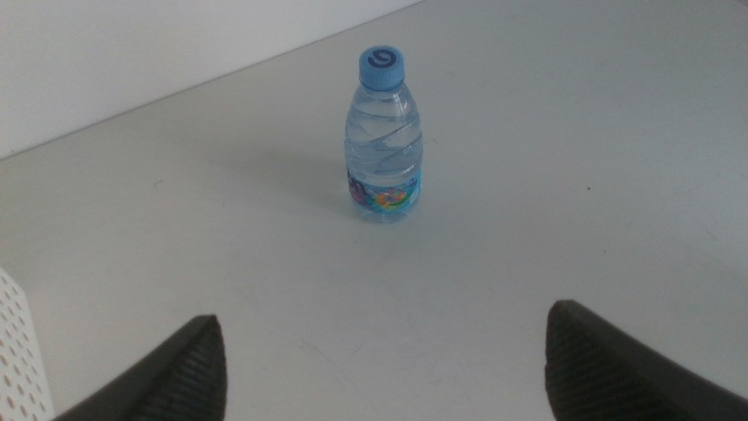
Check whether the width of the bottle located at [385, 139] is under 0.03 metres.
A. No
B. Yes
A
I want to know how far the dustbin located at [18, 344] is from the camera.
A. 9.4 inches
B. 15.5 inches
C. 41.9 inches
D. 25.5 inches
B
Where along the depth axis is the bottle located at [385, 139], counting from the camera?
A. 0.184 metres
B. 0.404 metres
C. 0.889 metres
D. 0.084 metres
B
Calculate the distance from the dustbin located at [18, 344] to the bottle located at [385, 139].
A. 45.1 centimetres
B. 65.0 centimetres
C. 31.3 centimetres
C
